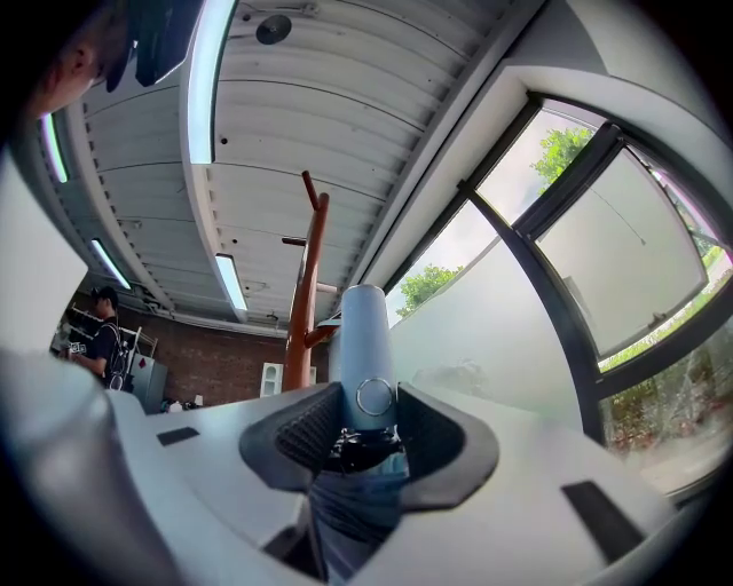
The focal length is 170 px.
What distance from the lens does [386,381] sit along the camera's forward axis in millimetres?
96

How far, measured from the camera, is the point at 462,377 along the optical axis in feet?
1.65

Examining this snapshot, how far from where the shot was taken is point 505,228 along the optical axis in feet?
2.67

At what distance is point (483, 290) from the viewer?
1.01 metres

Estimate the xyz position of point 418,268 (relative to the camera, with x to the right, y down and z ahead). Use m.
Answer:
(0.532, -0.307, 1.783)

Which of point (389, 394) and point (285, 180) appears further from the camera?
point (285, 180)

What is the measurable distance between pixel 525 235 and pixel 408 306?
1296mm

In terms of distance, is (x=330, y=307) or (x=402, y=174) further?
(x=330, y=307)

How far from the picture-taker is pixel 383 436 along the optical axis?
86 millimetres

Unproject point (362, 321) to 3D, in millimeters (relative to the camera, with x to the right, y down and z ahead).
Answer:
(-4, 15, 107)

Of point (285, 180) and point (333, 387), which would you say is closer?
point (333, 387)

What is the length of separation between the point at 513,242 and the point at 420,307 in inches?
38.94

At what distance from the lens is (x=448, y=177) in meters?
1.16

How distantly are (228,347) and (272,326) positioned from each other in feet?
3.61

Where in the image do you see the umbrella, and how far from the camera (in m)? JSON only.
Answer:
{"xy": [364, 367], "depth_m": 0.097}

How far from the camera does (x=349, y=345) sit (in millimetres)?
104

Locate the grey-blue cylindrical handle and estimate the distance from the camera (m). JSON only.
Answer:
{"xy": [364, 321], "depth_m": 0.107}

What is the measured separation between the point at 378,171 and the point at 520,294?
4.941 feet

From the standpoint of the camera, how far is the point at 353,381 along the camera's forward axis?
0.313 feet

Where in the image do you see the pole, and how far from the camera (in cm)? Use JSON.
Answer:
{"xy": [304, 291], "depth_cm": 24.9}
